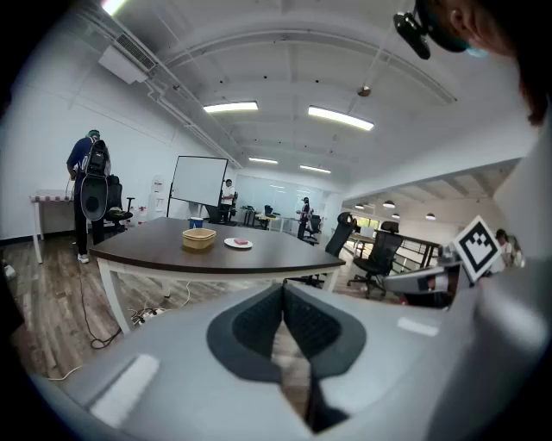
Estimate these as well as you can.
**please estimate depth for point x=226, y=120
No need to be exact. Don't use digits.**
three hundred eighty-three centimetres

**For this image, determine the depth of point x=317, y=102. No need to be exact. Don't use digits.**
two hundred fifty-two centimetres

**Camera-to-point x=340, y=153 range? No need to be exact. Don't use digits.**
four hundred eighty-eight centimetres

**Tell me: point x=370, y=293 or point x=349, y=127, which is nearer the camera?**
point x=370, y=293

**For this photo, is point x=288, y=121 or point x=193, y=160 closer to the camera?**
point x=193, y=160

